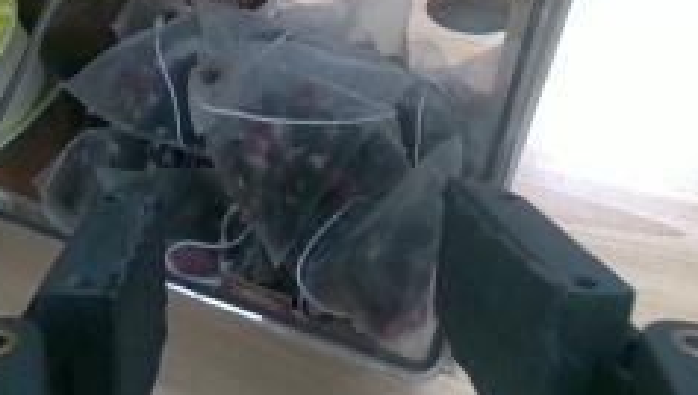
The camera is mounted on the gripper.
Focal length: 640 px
point (x=19, y=22) distance to camera (centimeters):
18.9
farther from lens, point (x=617, y=337) or point (x=178, y=57):
point (x=178, y=57)
line length point (x=617, y=337) to point (x=125, y=231) (centimeters):
5.9
